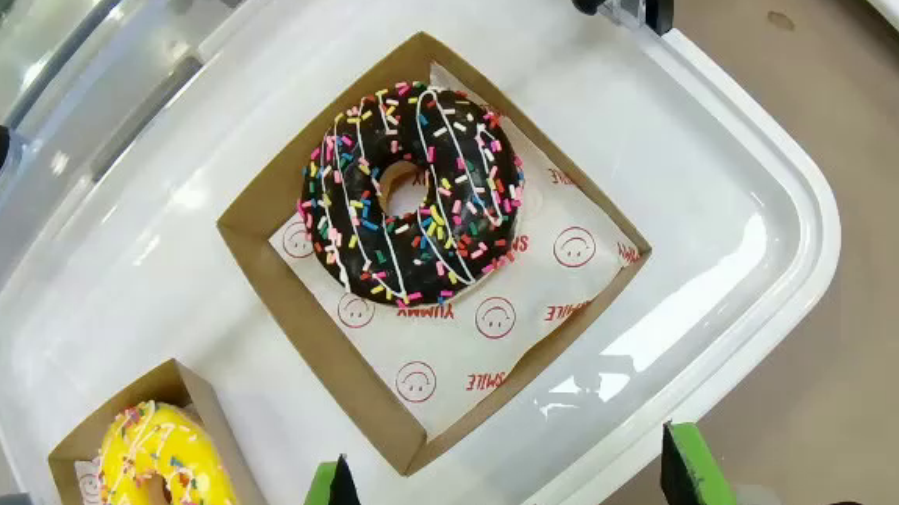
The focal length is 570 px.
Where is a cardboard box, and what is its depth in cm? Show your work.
Position in the image: (261, 207)
Opposite edges: (309, 124), (538, 373)
Span in pixels = √((538 − 309)² + (373 − 124)²) = 338 px
Real span ≈ 14.6 cm
Depth = focal length × real span ÷ span in pixels = 570 × 14.6 ÷ 338 = 24.6 cm
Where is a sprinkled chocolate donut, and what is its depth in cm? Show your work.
Position in the image: (421, 257)
Opposite edges: (394, 301), (427, 86)
Span in pixels = √((427 − 394)² + (301 − 86)²) = 218 px
Real span ≈ 8.8 cm
Depth = focal length × real span ÷ span in pixels = 570 × 8.8 ÷ 218 = 23.0 cm
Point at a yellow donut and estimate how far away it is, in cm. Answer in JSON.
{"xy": [168, 499], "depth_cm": 23.6}
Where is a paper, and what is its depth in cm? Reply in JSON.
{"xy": [443, 358], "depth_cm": 24.5}
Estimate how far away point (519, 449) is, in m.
0.233
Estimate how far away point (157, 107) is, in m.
0.275
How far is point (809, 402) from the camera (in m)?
0.220
